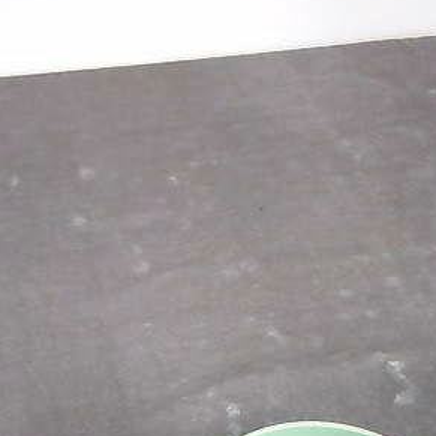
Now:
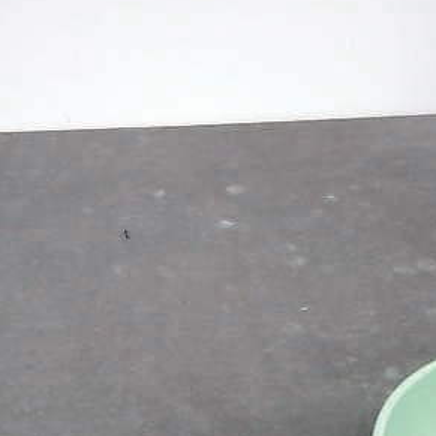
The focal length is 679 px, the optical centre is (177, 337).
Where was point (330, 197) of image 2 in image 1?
[172, 179]
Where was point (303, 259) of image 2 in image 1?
[147, 265]
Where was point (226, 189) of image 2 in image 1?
[79, 172]
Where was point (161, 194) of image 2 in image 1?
[16, 182]
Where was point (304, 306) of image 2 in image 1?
[147, 322]
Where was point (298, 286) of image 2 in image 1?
[142, 299]
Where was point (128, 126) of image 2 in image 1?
out of view
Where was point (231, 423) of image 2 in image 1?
out of view
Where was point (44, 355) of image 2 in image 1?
out of view
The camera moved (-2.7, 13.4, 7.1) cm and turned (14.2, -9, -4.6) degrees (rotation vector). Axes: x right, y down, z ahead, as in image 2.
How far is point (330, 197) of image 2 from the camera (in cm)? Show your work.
Same point in image 1: (172, 179)
Lens distortion: small
Corrected for the turn = (172, 179) rotated by (-14.2, 9, 4.6) degrees = (284, 354)
Disparity in y = 354 - 197 = 157 px
Pixels from centre = 354 - 337 = 17 px
Depth = (focal length * move down - pixels from centre * move ahead) / disparity = (679 * 13.4 - 17 * 7.1) / 157 = (9098.6 - 120.7) / 157 = 8977.9 / 157 = 57.2 cm
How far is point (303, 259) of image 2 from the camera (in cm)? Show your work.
Same point in image 1: (147, 265)
Lens distortion: small
Corrected for the turn = (147, 265) rotated by (-14.2, 9, 4.6) degrees = (254, 437)
Disparity in y = 437 - 259 = 178 px
Pixels from centre = 437 - 337 = 100 px
Depth = (focal length * move down - pixels from centre * move ahead) / disparity = (679 * 13.4 - 100 * 7.1) / 178 = (9098.6 - 710) / 178 = 8388.6 / 178 = 47.1 cm
